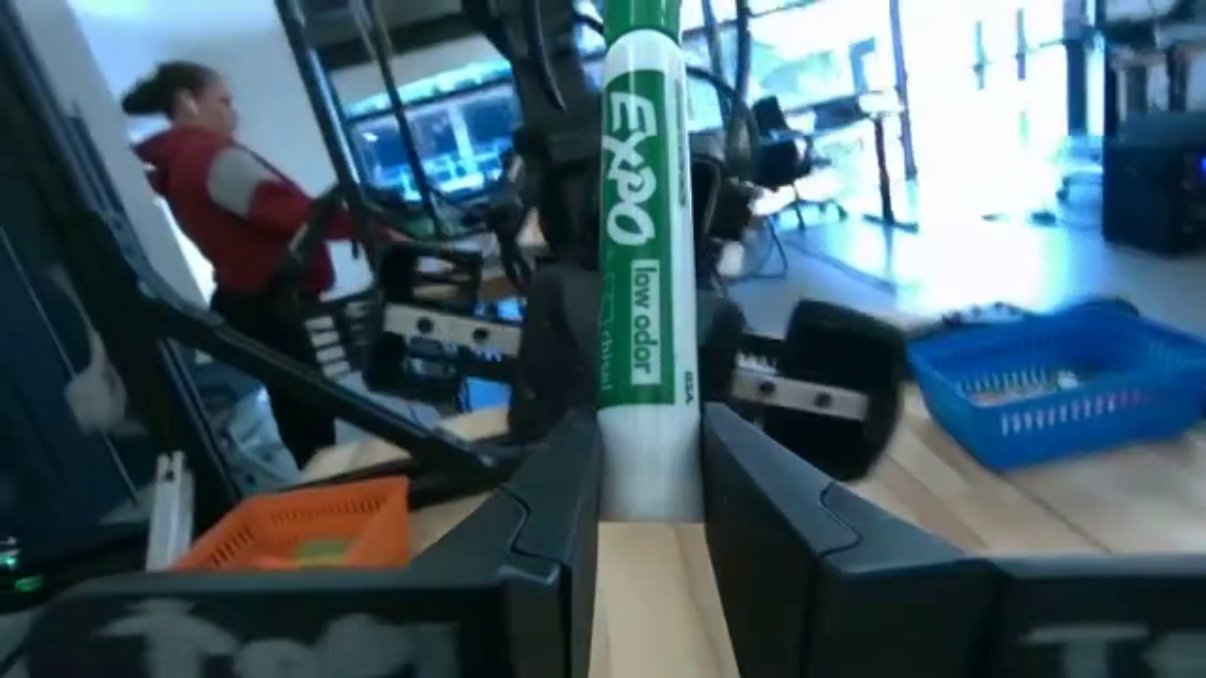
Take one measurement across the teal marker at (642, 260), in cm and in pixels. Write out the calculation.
Real span ≈ 1.6 cm
Edges: (602, 260), (692, 260)
Apparent span = 692 - 602 = 90 px
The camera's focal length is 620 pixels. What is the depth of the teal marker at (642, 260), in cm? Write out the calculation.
Depth = focal length · real span / apparent span = 620 · 1.6 / 90 = 11.0 cm
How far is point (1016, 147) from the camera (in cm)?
395.4
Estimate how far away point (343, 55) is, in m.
3.586
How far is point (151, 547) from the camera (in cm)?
46.6
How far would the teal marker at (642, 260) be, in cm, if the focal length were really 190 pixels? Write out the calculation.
Depth = focal length · real span / apparent span = 190 · 1.6 / 90 = 3.4 cm
